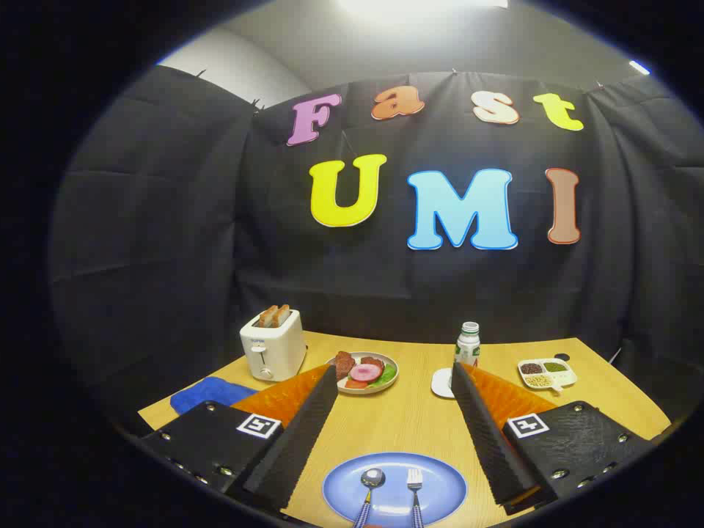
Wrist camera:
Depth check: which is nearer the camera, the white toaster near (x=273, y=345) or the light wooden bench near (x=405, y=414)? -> the light wooden bench
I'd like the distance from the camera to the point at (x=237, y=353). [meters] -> 0.951 meters
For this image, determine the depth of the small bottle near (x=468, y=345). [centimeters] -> 42.9 centimeters
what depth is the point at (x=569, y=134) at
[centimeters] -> 43.3 centimeters
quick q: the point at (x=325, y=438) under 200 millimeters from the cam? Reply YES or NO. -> NO
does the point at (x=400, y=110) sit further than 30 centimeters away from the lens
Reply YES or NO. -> YES
